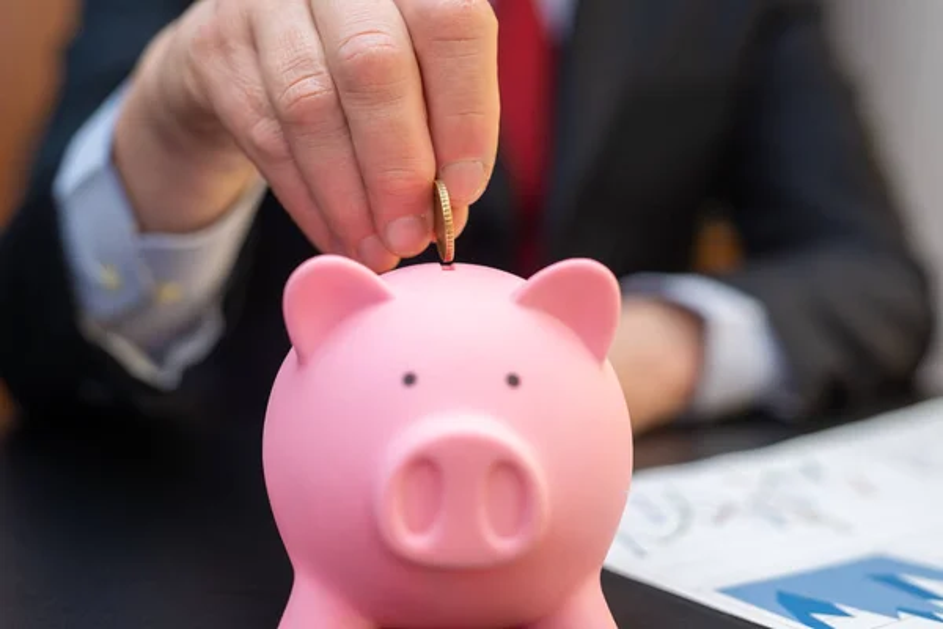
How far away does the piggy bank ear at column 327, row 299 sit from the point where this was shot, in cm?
38.4 centimeters
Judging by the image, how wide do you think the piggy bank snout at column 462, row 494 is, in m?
0.039 meters
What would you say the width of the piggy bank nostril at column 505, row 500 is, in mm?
10 millimeters
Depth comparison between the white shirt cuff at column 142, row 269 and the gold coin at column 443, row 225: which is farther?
the white shirt cuff
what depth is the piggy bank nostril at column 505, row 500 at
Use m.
0.364 meters
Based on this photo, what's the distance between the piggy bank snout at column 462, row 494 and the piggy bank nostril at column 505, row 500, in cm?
1.1 centimeters
